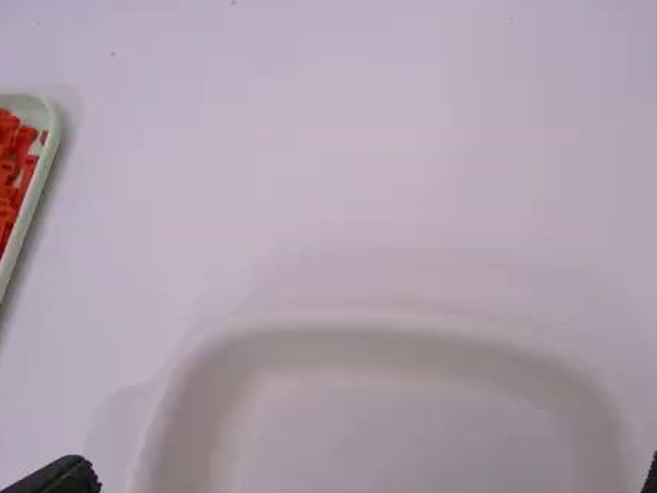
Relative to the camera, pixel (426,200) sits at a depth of 11.5 inches.
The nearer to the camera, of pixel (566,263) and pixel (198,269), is pixel (566,263).
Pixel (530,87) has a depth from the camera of 12.1 inches.
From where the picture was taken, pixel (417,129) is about 12.2 inches away.
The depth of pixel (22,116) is 14.5 inches.
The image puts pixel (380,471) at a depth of 9.4 inches.
